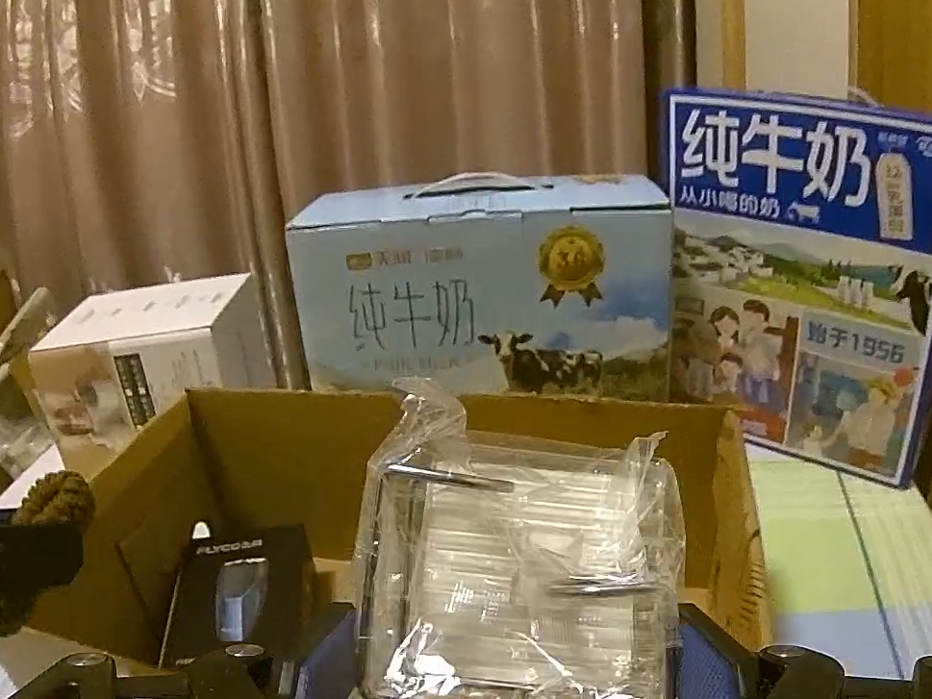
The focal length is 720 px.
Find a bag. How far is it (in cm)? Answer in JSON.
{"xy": [521, 579], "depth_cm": 13.5}
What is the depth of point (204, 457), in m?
0.440
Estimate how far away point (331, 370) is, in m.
0.528
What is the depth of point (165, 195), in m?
1.405
